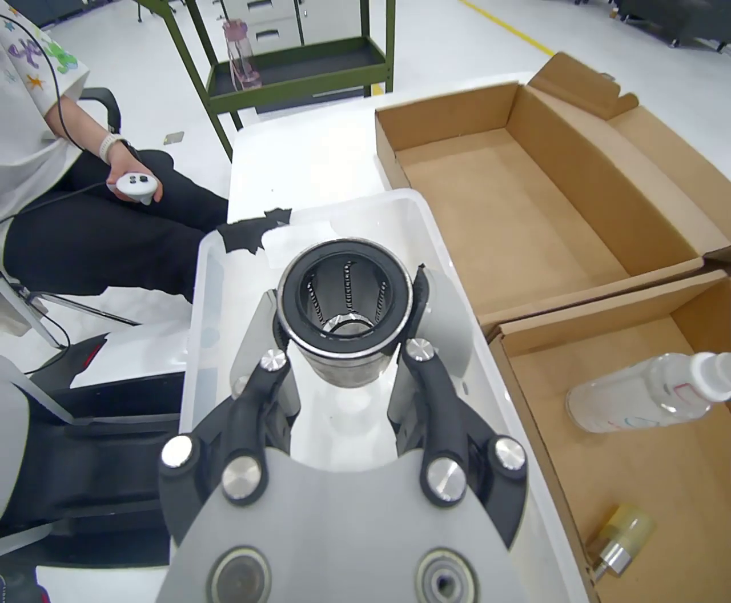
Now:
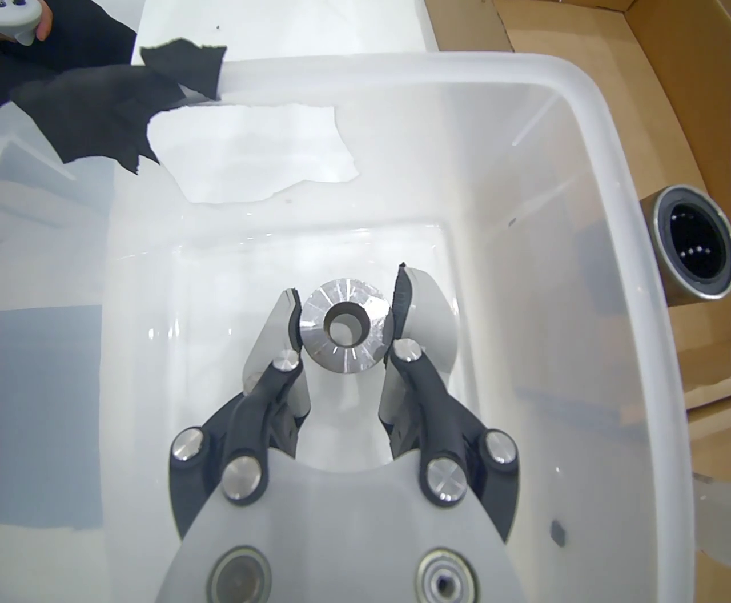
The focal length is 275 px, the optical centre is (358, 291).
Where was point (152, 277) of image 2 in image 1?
[248, 313]
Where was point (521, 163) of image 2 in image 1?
[411, 226]
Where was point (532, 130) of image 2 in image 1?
[409, 213]
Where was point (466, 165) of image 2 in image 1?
[394, 232]
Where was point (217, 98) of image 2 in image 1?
[289, 223]
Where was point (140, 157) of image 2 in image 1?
[258, 247]
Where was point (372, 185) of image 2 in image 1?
hidden
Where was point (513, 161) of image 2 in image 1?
[409, 226]
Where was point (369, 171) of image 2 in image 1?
hidden
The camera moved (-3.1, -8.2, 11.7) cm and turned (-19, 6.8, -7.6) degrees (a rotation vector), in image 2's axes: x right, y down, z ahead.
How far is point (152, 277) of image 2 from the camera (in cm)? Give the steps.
Match in image 1: (248, 313)
Lens distortion: small
Without the rotation = (248, 313) rotated by (19, -6.8, 7.6) degrees = (207, 200)
Disparity in y = 200 - 277 = -77 px
Pixels from centre = 200 - 291 = -91 px
Depth = (focal length · move down - pixels from centre · move ahead) / disparity = (275 · (-8.2) - (-91) · 11.7) / (-77) = (-2255 - (-1064.7)) / (-77) = -1190.3 / (-77) = 15.5 cm
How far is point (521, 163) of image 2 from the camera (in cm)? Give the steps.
Match in image 1: (411, 226)
Lens distortion: small
Without the rotation = (411, 226) rotated by (19, -6.8, 7.6) degrees = (398, 127)
Disparity in x = 398 - 521 = -123 px
Pixels from centre = 398 - 358 = 40 px
Depth = (focal length · move right - pixels from centre · move ahead) / disparity = (275 · (-3.1) - 40 · 11.7) / (-123) = (-852.5 - 468) / (-123) = -1320.5 / (-123) = 10.7 cm
